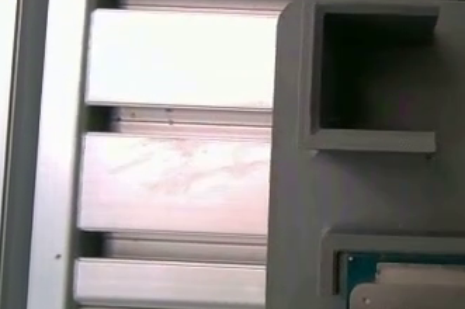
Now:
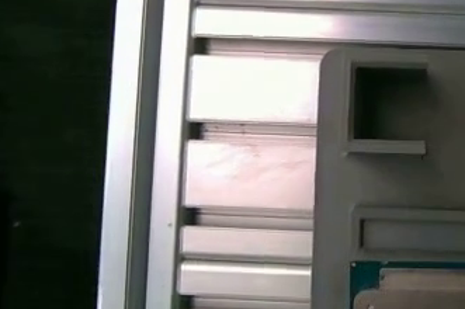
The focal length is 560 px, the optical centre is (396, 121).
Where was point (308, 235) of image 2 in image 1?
[260, 271]
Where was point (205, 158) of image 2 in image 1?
[112, 157]
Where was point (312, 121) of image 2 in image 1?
[267, 104]
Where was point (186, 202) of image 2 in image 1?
[82, 224]
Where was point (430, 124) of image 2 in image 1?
[439, 108]
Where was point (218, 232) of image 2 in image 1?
[129, 267]
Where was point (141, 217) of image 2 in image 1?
[17, 243]
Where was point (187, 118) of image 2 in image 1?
[86, 100]
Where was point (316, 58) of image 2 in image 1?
[274, 12]
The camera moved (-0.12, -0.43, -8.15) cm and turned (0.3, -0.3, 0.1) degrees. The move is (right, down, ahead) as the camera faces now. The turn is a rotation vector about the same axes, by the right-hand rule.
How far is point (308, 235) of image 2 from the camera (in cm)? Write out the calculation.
Same point in image 1: (260, 271)
Lens distortion: small
With the camera's turn undone = (260, 271) rotated by (-0.3, 0.3, -0.1) degrees = (263, 274)
Parallax in x = 263 - 308 = -45 px
Pixels from centre = 263 - 396 = -133 px
Depth = (focal length * move right - pixels from centre * move ahead) / parallax = (560 * (-0.12) - (-133) * (-8.15)) / (-45) = (-67.2 - 1083.95) / (-45) = -1151.15 / (-45) = 25.6 cm
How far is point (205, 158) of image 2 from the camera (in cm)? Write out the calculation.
Same point in image 1: (112, 157)
Lens distortion: small
With the camera's turn undone = (112, 157) rotated by (-0.3, 0.3, -0.1) degrees = (116, 160)
Parallax in x = 116 - 205 = -89 px
Pixels from centre = 116 - 396 = -280 px
Depth = (focal length * move right - pixels from centre * move ahead) / parallax = (560 * (-0.12) - (-280) * (-8.15)) / (-89) = (-67.2 - 2282) / (-89) = -2349.2 / (-89) = 26.4 cm
